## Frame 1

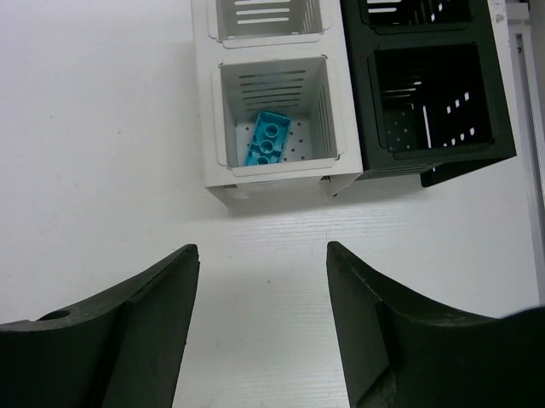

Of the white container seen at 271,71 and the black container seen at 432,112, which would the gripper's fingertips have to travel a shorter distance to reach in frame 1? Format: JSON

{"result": "white container"}

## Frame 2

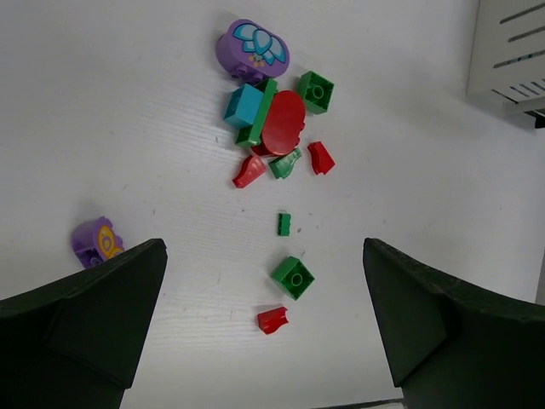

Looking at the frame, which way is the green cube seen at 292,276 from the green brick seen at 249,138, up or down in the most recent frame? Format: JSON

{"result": "down"}

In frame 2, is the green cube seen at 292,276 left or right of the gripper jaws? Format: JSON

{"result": "right"}

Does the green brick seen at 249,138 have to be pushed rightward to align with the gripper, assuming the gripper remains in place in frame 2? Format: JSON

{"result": true}

